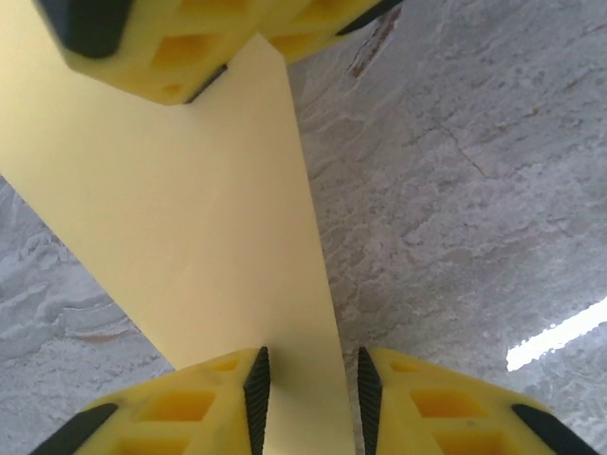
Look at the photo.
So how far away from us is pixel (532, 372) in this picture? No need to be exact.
around 4 inches

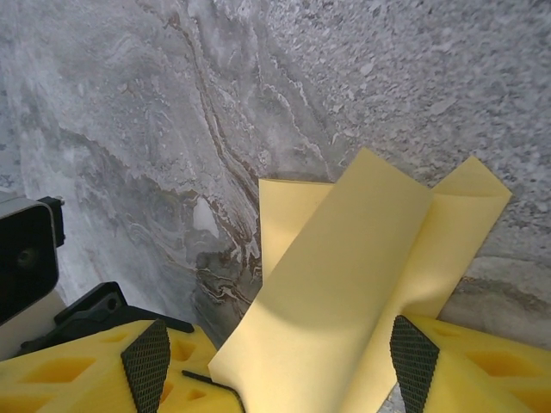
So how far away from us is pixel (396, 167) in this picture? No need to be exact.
around 4 inches

